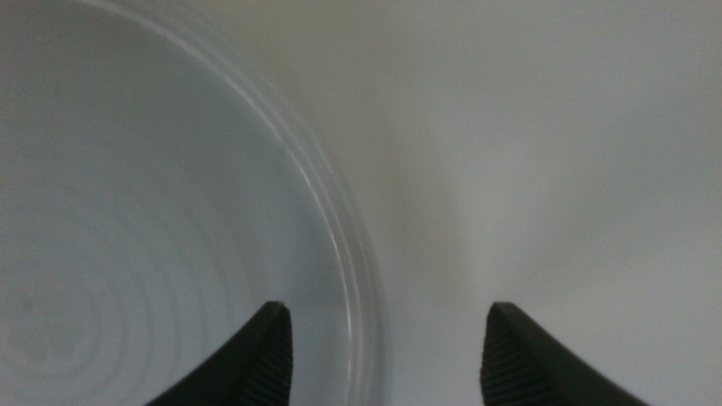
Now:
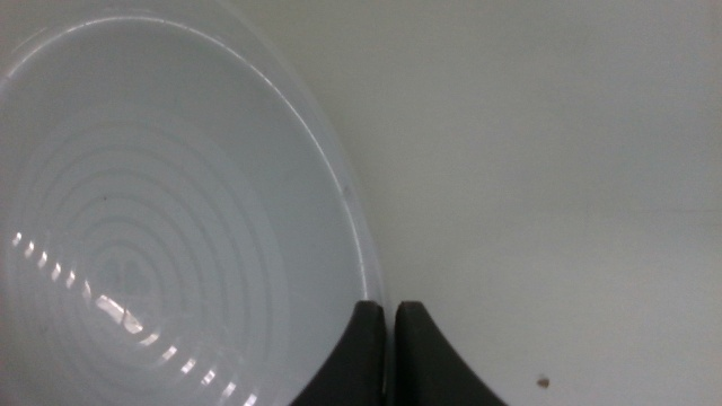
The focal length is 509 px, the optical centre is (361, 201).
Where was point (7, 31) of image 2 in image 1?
out of view
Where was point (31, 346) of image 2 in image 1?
out of view
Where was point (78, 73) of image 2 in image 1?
out of view
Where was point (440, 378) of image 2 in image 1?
on the gripper
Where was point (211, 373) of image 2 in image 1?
out of view
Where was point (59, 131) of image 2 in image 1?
out of view
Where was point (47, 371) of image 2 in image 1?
out of view
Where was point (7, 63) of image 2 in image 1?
out of view
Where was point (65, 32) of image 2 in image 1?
out of view
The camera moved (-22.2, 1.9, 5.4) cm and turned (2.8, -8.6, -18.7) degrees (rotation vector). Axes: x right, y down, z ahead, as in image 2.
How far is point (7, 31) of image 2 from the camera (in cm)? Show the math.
Same point in image 1: out of view, so can't triangulate
Depth ≈ 17.0 cm
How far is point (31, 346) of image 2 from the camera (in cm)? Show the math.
Same point in image 1: out of view, so can't triangulate
Depth ≈ 16.8 cm
